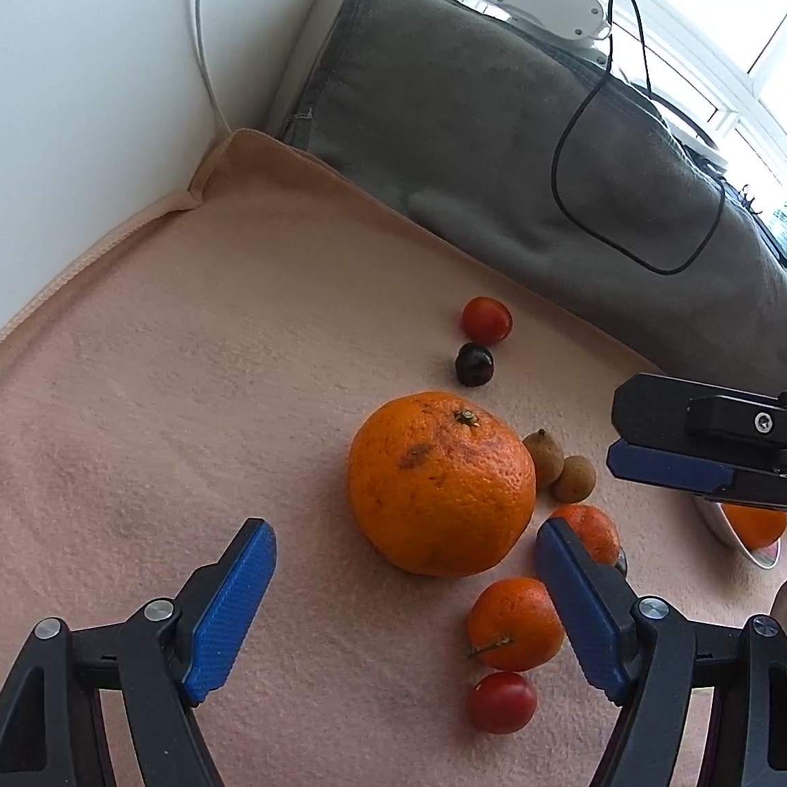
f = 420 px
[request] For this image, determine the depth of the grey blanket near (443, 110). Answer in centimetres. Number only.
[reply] 25.4
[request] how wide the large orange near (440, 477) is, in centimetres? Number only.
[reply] 6.6
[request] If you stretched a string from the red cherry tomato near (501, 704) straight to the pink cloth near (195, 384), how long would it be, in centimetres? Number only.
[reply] 17.0
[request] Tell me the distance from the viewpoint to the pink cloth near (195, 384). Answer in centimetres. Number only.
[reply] 16.1
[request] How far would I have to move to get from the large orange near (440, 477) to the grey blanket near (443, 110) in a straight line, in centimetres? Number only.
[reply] 27.1
